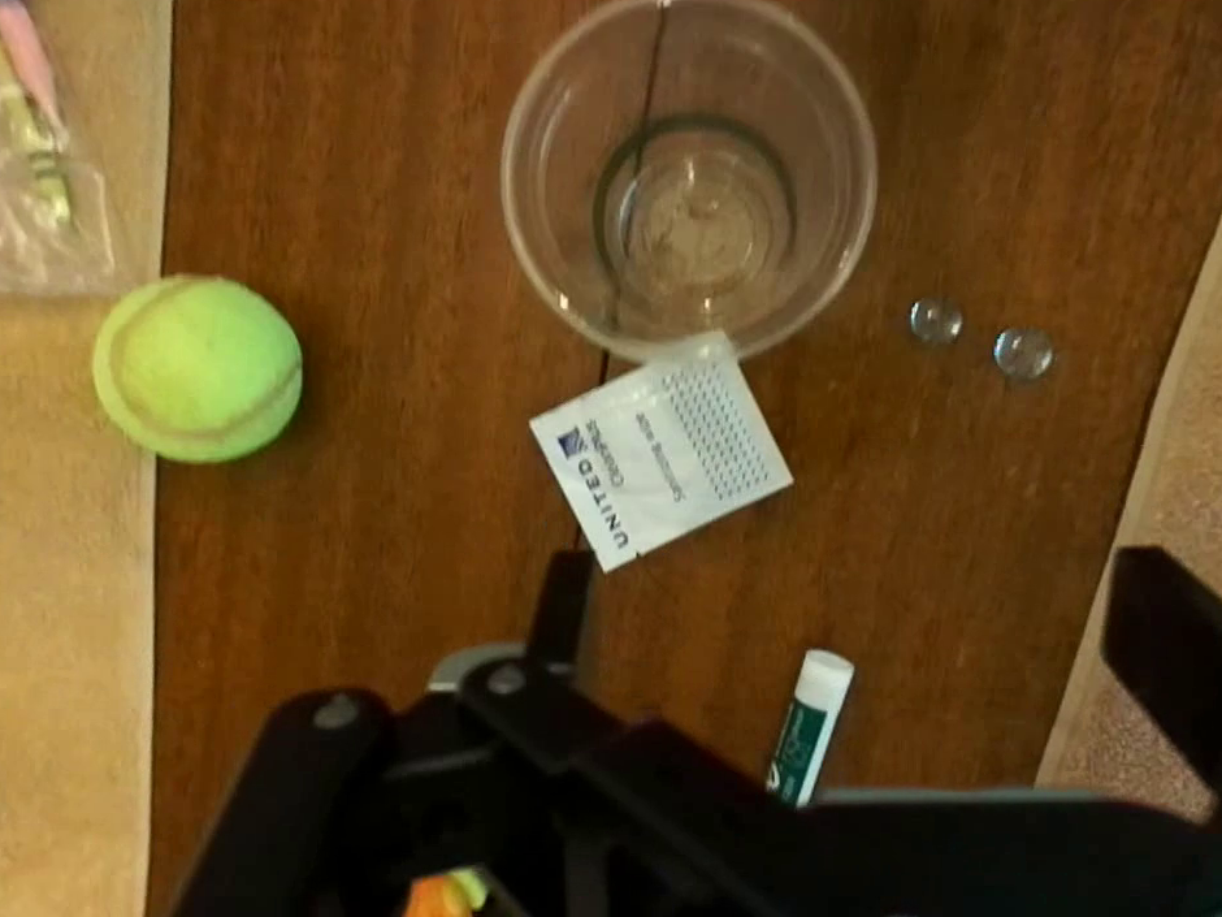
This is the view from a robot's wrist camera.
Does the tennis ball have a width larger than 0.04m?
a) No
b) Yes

b

